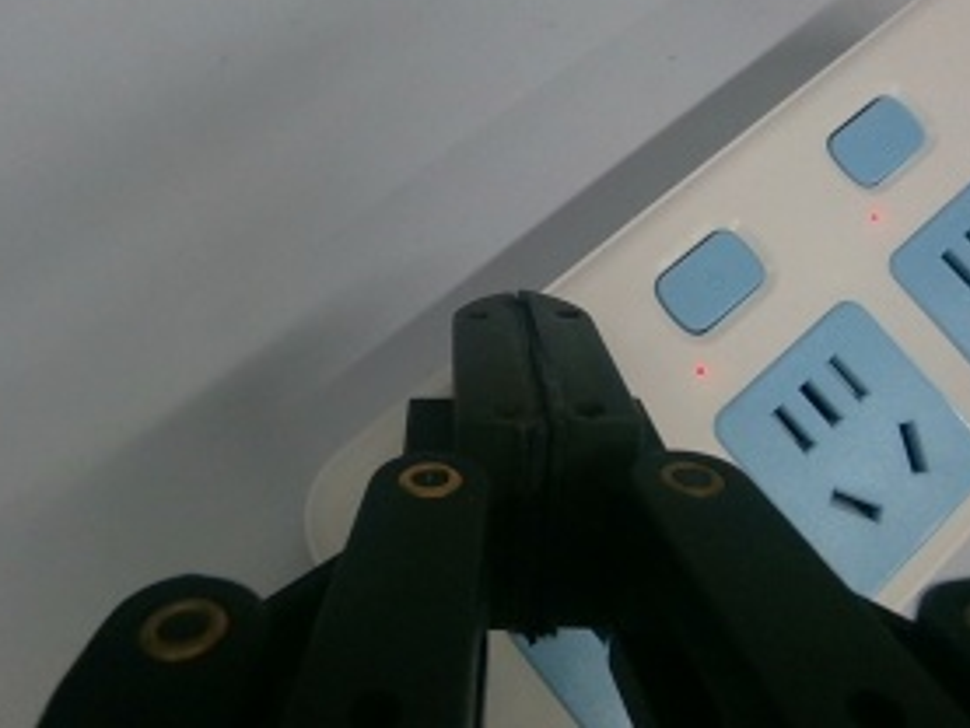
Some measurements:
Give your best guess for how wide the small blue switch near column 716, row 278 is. Around 0.4 in, I'd say.
